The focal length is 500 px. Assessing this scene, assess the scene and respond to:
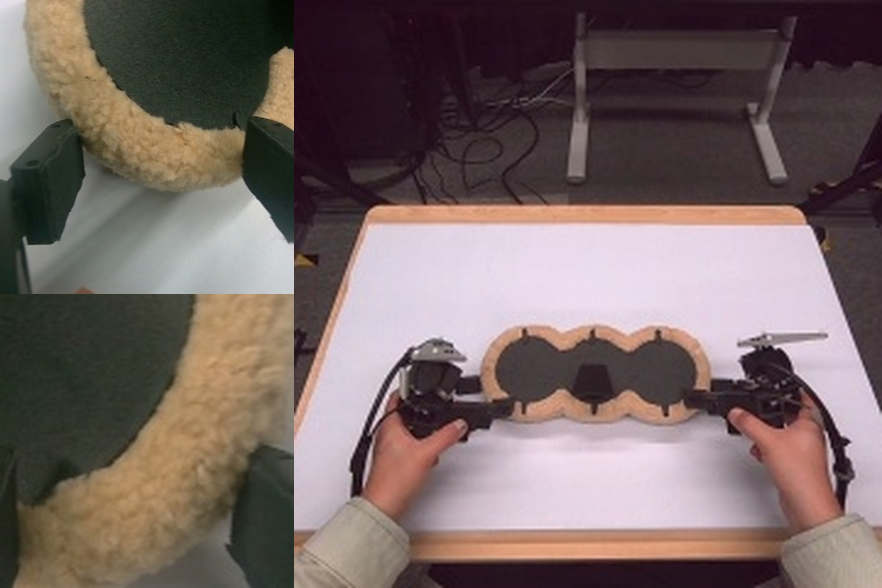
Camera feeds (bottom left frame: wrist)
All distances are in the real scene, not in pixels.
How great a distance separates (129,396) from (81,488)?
0.068ft

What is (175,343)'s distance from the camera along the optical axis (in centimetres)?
9.8

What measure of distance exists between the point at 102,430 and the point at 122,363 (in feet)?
0.047

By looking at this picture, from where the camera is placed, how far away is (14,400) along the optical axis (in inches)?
4.53

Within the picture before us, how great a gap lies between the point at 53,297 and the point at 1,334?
17 millimetres

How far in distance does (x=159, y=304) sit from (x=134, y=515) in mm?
42

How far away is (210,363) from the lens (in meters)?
0.095

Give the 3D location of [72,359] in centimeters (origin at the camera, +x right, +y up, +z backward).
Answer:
(-1.7, 1.8, -10.9)

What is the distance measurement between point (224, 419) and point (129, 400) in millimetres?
19

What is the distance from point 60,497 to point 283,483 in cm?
4.3

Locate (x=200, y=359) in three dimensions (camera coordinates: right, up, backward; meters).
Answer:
(0.010, 0.015, -0.096)

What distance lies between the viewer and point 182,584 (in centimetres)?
13.5

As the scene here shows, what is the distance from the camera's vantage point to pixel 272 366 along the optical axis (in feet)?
0.304

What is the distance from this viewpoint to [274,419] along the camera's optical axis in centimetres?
9.6

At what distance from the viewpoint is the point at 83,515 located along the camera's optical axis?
0.316 feet

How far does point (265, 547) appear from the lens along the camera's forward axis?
3.41 inches

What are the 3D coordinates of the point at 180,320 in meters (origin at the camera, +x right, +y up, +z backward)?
(0.006, 0.023, -0.099)

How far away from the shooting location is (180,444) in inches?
3.72
